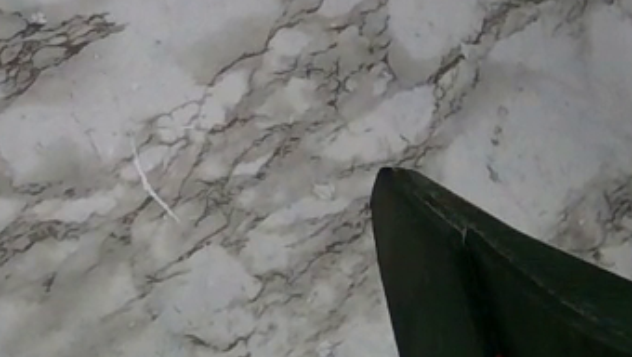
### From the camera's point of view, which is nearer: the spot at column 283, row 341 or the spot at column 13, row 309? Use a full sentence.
Between the spot at column 283, row 341 and the spot at column 13, row 309, the one that comes first in depth is the spot at column 13, row 309.

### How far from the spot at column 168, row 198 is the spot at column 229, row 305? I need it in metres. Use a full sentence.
In the real scene, the spot at column 229, row 305 and the spot at column 168, row 198 are separated by 0.051 metres, point to point.

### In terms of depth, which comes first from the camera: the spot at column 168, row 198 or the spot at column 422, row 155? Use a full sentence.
Comparing the spot at column 168, row 198 and the spot at column 422, row 155, the smaller distance from the camera belongs to the spot at column 168, row 198.

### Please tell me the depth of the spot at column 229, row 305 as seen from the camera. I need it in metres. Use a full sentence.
Seen from the camera, the spot at column 229, row 305 lies at a depth of 0.338 metres.

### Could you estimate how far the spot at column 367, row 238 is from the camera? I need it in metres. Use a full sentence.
Looking through the camera, the spot at column 367, row 238 is about 0.379 metres away.

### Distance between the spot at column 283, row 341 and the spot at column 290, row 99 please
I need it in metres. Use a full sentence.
The distance from the spot at column 283, row 341 to the spot at column 290, row 99 is 0.107 metres.

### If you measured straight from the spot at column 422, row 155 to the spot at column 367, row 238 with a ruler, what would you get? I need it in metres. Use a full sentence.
The distance of the spot at column 422, row 155 from the spot at column 367, row 238 is about 0.055 metres.

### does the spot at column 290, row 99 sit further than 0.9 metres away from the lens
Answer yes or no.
no

